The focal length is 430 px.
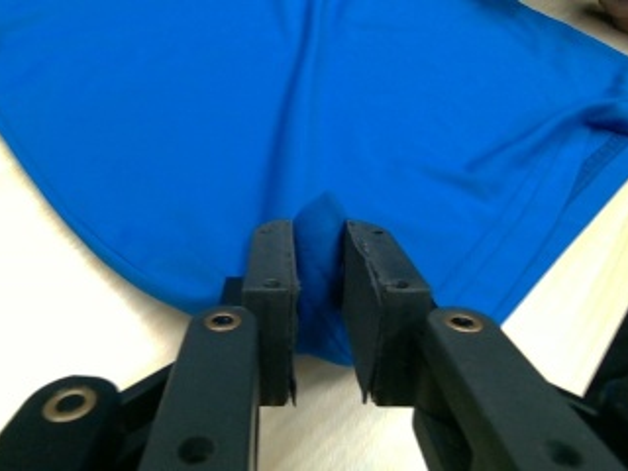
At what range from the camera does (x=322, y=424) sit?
129 mm

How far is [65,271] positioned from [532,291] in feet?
0.576

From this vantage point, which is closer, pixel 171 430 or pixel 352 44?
pixel 171 430

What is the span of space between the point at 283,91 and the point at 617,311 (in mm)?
171

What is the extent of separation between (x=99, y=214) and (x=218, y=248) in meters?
0.048

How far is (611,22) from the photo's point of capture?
336mm

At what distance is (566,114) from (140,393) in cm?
24.5

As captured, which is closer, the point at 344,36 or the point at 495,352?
the point at 495,352

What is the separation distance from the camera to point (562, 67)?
26.8cm

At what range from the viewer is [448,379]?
6.4 cm

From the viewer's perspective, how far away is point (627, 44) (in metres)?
0.319

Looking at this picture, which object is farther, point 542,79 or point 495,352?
point 542,79

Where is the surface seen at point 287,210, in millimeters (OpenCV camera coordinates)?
(-10, -9, 161)

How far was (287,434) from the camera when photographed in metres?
0.125

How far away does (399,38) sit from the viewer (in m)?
0.254

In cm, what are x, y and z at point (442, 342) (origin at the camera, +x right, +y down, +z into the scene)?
(2.0, 1.7, 6.8)

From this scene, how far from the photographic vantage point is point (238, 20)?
9.06 inches
